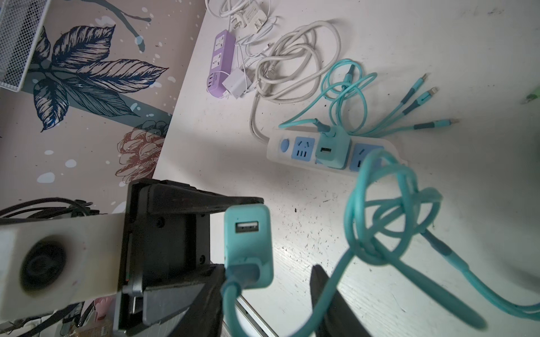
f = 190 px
If the camera's far clipping plane were pulled steadily inward, which of the plug @ (248, 234) or the white power strip @ (291, 148) would get clipped first?
Answer:
The white power strip
Plotting raw top-origin pixel (x, y) centers on a standard y-up chart, which point sits nearer the chart's top, the plug @ (248, 234) or the white power strip @ (291, 148)?
Answer:
The plug
If the plug @ (248, 234) were picked up and set down right beside the white power strip @ (291, 148), would it have moved mostly away from the camera or toward the camera?
Answer:
Away from the camera
